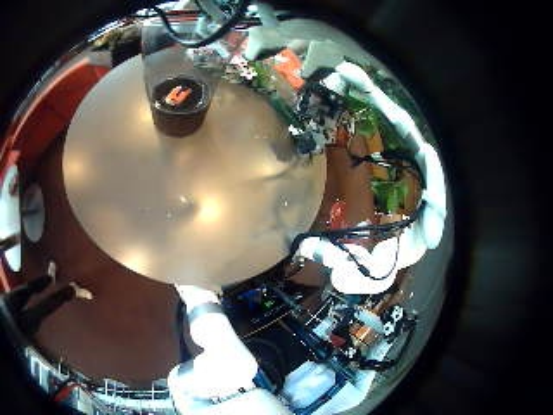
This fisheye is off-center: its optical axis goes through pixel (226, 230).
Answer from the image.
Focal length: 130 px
Where along the depth axis is point column 318, row 303, counting from the camera? [cm] Answer in JSON. Answer: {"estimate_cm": 238.7}
Estimate the distance between the camera and point column 279, row 313. [cm] Answer in JSON. Answer: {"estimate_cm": 35.6}
How do point column 330, row 223 and point column 190, row 246 compare, which is closer to the camera? Answer in JSON. Answer: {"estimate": "point column 190, row 246"}
dist point column 330, row 223 to point column 318, row 303? [cm] Answer in JSON. Answer: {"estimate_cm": 246.3}
Say which is more distant from the camera: point column 175, row 163 or point column 313, row 312. Answer in JSON. Answer: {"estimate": "point column 313, row 312"}
Looking at this photo, what's the depth of point column 247, row 261? [cm] Answer in JSON. Answer: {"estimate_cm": 36.9}
Next, the distance between point column 247, row 261 and point column 175, row 163. [cm] Answer in JSON. Answer: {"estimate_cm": 31.8}
